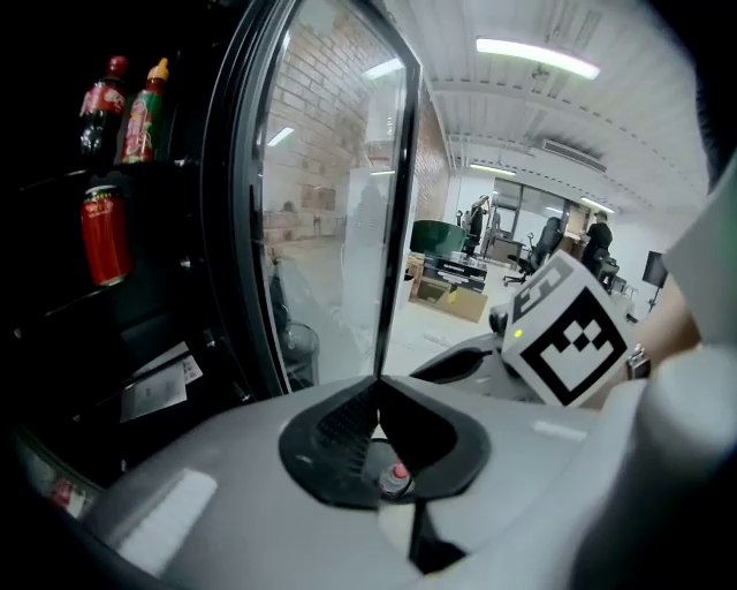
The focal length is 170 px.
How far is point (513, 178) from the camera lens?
3.169 meters

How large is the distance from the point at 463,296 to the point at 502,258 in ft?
11.869

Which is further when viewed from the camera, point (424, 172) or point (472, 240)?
point (472, 240)

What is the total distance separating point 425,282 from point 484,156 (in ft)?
13.778

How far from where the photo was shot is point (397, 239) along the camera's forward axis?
1.347ft

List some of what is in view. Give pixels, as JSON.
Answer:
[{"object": "yellow-capped bottle", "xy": [144, 110]}, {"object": "red can", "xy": [106, 236]}, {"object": "red-capped bottle", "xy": [101, 113]}]

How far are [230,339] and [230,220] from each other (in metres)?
0.163

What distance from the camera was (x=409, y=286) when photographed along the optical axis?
121.3 cm

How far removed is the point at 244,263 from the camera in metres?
0.140

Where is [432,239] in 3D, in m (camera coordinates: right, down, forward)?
(0.707, -0.634, 1.926)

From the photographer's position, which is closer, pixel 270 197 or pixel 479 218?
pixel 270 197

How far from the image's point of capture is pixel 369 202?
0.330m

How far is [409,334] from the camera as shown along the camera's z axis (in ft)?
3.176

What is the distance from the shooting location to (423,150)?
5.771 feet

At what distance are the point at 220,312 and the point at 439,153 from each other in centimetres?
356.1

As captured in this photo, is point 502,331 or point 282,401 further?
point 502,331

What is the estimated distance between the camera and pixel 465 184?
3661mm

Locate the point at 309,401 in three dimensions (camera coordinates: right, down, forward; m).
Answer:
(-0.029, 0.050, 0.070)
